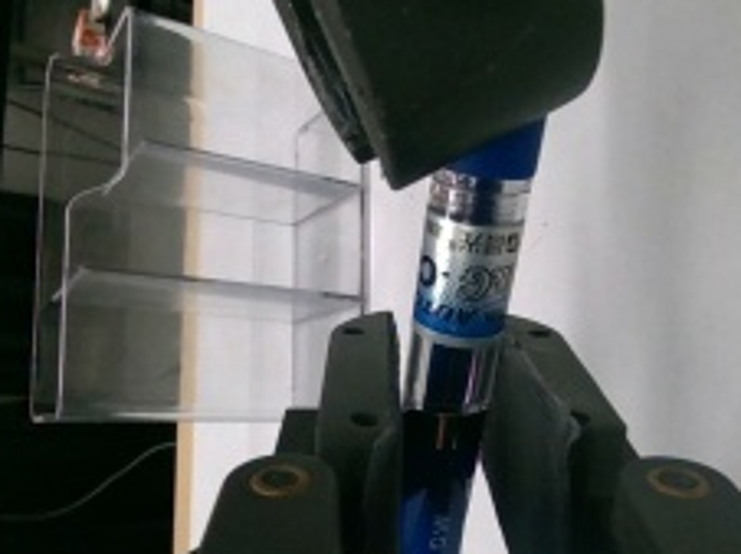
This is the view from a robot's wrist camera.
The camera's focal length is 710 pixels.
Determine whether the organizer is narrower than 200mm.
A. No B. Yes
-> B
Please report the distance between the lens and the blue gel pen.
A. 779mm B. 164mm C. 357mm D. 75mm
-> D
